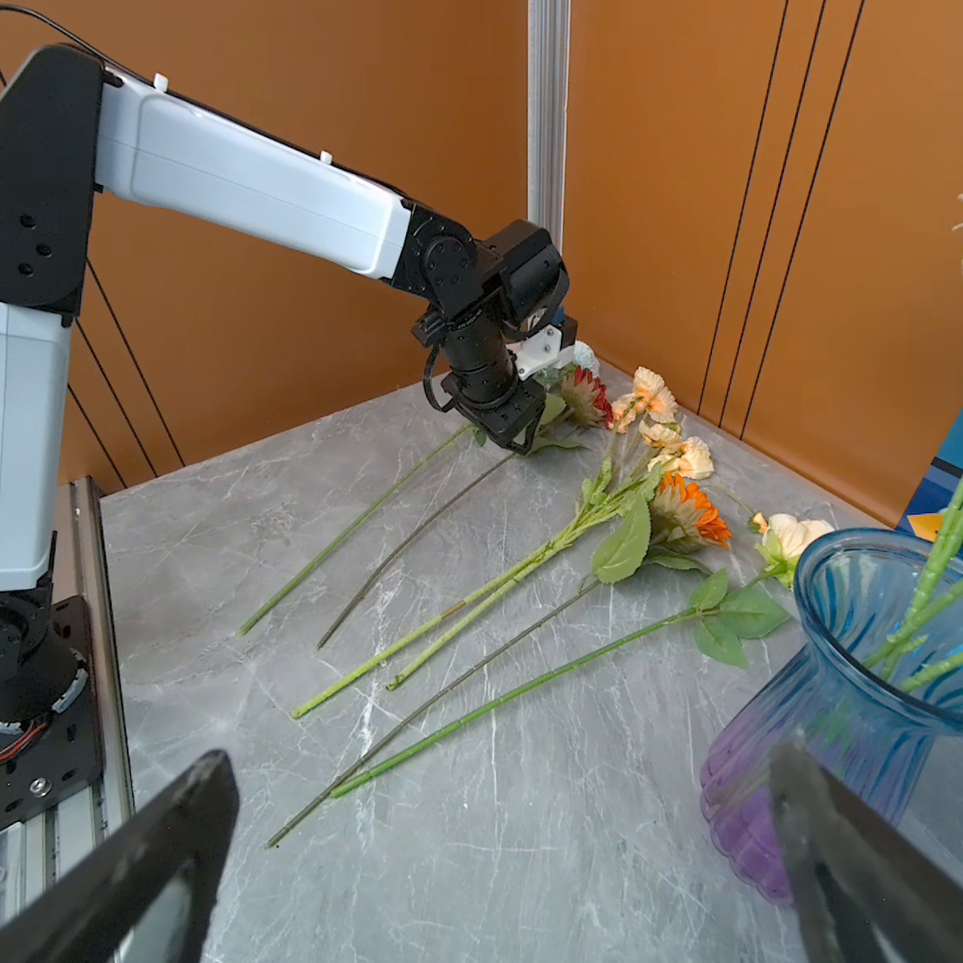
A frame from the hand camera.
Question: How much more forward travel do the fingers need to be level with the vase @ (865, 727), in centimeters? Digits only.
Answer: 12

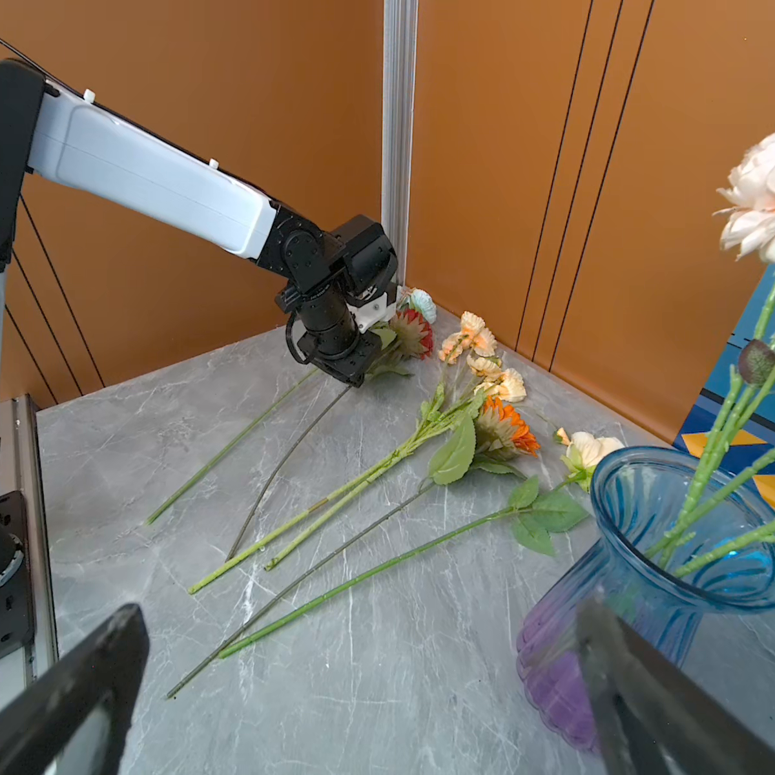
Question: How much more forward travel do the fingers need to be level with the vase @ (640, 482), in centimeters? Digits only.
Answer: 16

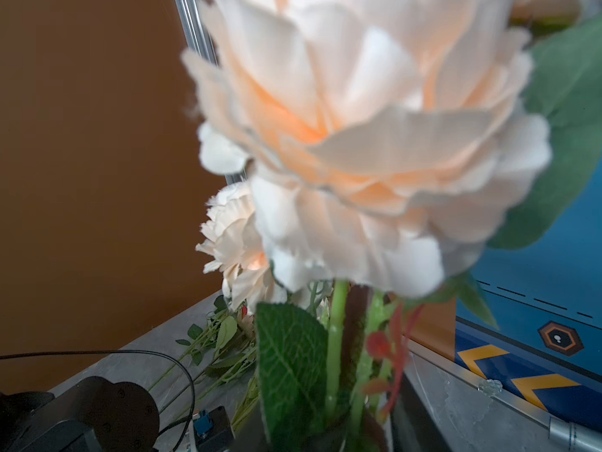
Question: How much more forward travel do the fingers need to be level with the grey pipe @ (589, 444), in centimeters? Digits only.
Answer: 13

